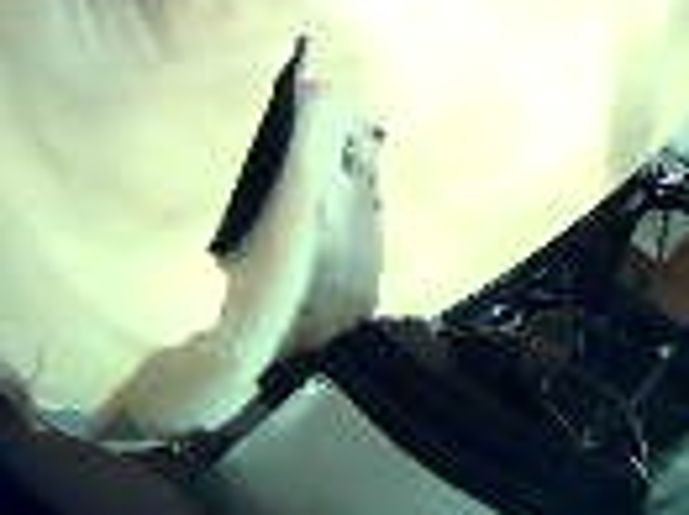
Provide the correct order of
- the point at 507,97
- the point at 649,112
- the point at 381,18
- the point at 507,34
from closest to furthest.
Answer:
the point at 381,18, the point at 507,34, the point at 507,97, the point at 649,112

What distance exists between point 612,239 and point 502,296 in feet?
0.584

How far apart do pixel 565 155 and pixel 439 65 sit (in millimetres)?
146

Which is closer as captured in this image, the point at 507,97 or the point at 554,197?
the point at 507,97

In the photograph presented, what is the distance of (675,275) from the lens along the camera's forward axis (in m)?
1.408

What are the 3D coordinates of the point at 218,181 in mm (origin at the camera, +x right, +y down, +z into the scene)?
(-54, -27, 187)

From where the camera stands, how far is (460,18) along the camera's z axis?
153 mm

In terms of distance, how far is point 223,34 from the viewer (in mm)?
136

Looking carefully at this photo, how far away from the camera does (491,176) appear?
0.244 m

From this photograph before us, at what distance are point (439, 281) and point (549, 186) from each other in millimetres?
103

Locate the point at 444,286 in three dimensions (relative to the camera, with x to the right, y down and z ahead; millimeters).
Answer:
(68, 23, 319)

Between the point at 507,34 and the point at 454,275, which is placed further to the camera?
the point at 454,275

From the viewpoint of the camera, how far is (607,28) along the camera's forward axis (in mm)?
187

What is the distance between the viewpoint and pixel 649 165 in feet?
1.410

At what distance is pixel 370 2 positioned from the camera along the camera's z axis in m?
0.138

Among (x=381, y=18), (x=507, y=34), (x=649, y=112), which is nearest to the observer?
(x=381, y=18)

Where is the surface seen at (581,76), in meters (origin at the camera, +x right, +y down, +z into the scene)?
(0.145, -0.098, 0.210)

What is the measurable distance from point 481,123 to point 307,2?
0.389 feet

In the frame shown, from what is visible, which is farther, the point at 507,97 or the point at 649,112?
the point at 649,112

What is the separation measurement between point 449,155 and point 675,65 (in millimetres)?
236

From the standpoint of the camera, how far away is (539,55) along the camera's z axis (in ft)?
0.606

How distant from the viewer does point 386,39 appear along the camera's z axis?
0.499ft

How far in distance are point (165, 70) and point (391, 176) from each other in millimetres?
117
